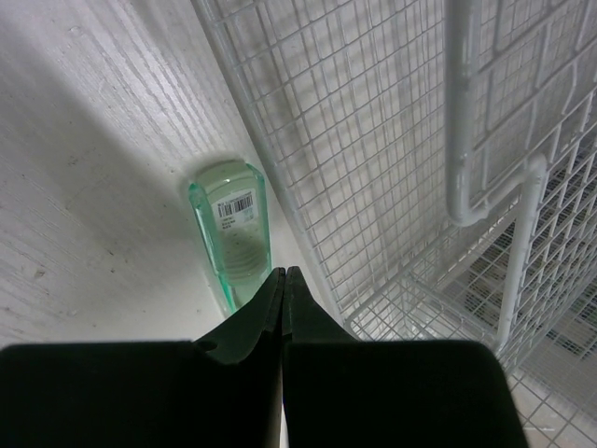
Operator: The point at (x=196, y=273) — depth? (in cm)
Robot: 15.1 centimetres
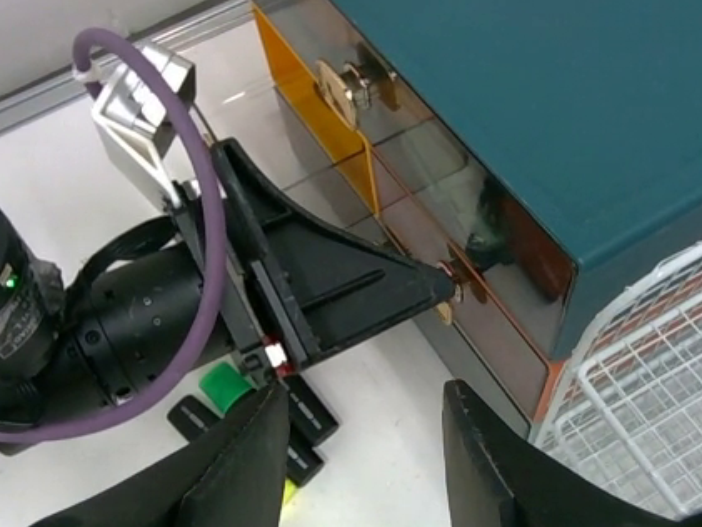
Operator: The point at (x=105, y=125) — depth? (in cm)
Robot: 29.1 centimetres
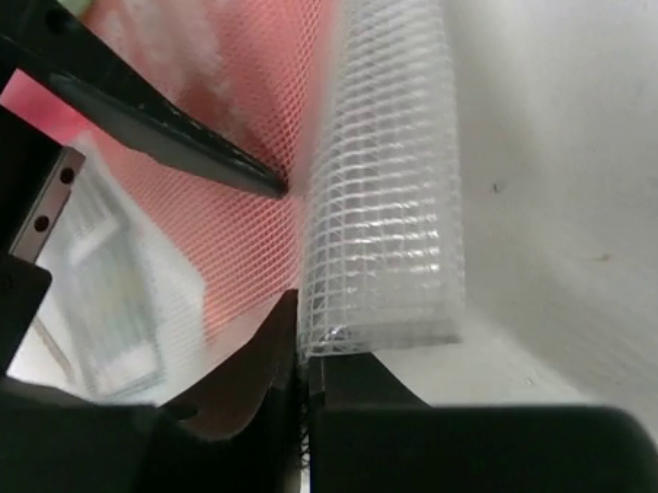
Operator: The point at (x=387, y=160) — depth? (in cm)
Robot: 10.4 centimetres
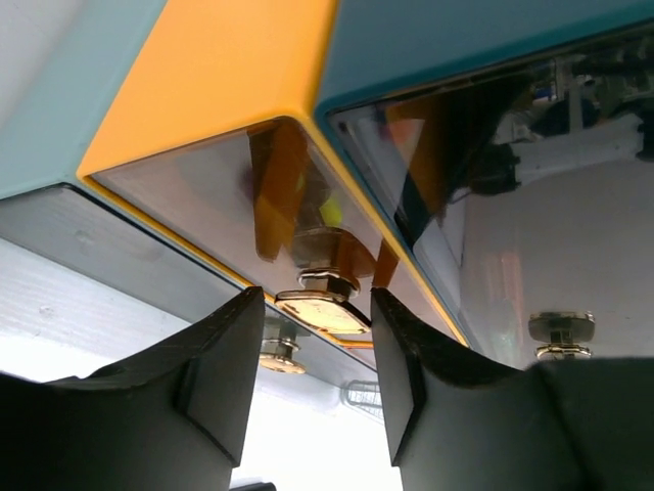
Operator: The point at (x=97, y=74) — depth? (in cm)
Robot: 12.8 centimetres
